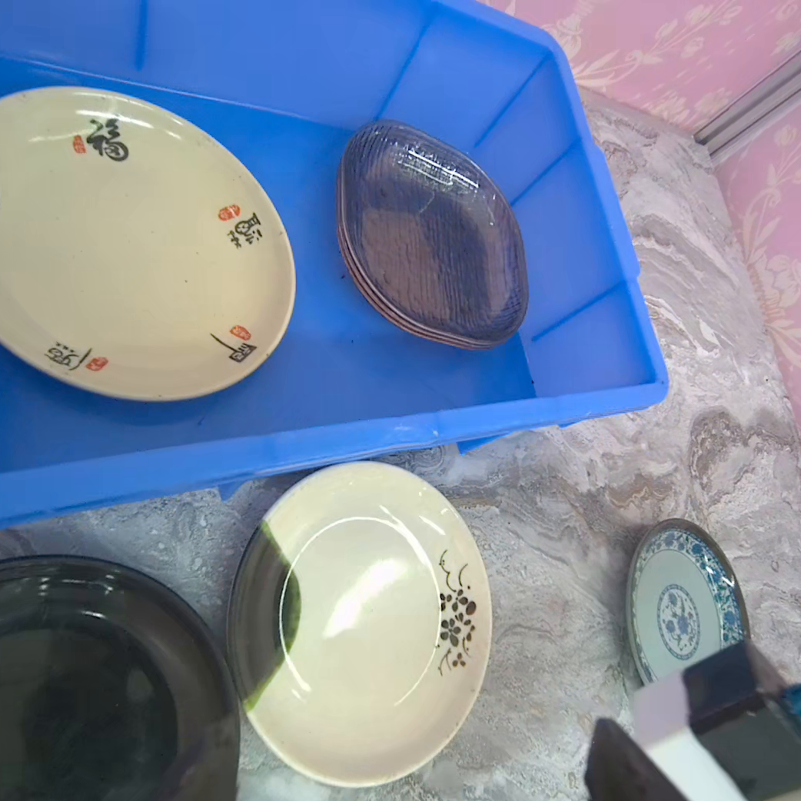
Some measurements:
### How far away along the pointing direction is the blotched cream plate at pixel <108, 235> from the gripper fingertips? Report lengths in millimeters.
207

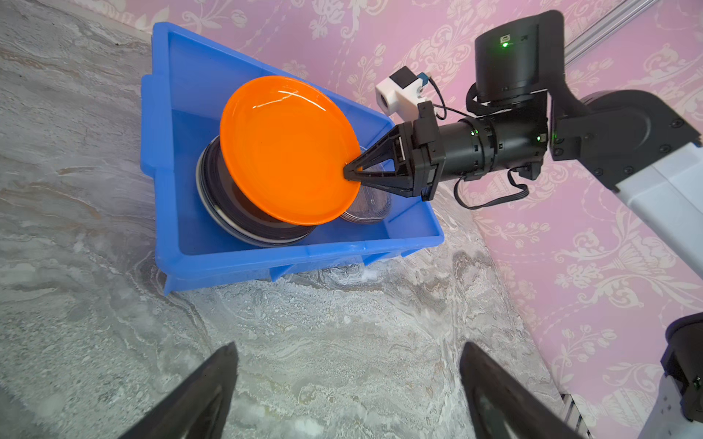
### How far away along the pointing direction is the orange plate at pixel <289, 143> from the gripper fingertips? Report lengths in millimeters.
205

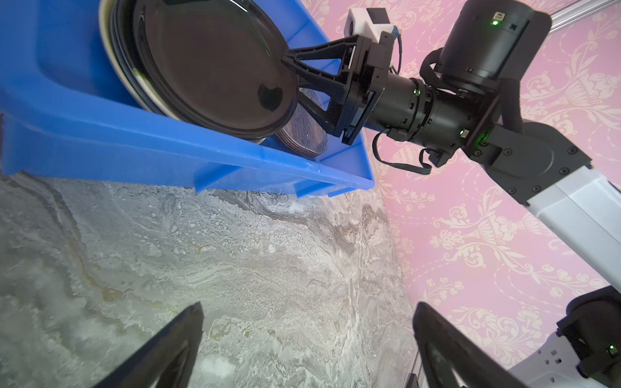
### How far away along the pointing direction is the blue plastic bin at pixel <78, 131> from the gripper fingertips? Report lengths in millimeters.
13

